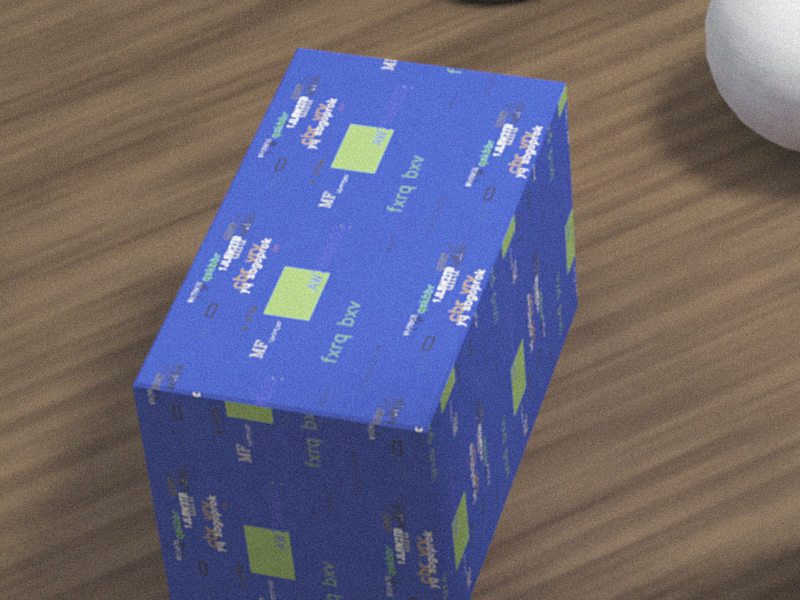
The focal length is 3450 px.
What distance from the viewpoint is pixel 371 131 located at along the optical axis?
33.53 inches

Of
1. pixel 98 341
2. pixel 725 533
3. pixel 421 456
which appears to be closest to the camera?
pixel 421 456

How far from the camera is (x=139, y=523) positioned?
86.8 cm

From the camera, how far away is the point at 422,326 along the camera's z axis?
79.9cm

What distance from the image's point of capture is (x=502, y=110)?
2.801 ft

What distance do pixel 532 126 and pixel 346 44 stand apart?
16.4 centimetres

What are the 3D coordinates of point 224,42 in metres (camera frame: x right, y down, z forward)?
(-0.051, -0.075, 1.007)

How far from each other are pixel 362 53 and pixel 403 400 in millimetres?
236

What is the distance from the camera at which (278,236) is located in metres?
0.826

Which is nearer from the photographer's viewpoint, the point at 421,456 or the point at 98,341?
the point at 421,456

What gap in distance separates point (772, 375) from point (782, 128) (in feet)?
0.243

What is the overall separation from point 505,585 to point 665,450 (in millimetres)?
60

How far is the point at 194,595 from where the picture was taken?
83.9cm

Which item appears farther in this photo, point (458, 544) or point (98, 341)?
point (98, 341)

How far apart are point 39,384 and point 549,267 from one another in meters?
0.140

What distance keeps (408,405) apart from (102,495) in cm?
12.6

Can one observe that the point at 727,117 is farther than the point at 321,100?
Yes

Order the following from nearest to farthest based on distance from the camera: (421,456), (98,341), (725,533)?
(421,456) → (725,533) → (98,341)

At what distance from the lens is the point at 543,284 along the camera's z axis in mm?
869

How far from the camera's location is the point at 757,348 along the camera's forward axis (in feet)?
2.945

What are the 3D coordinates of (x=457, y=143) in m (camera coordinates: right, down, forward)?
(0.014, -0.038, 0.846)

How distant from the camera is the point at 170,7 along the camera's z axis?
40.19 inches

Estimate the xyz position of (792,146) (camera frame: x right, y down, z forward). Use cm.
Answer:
(10.6, -4.1, 93.3)
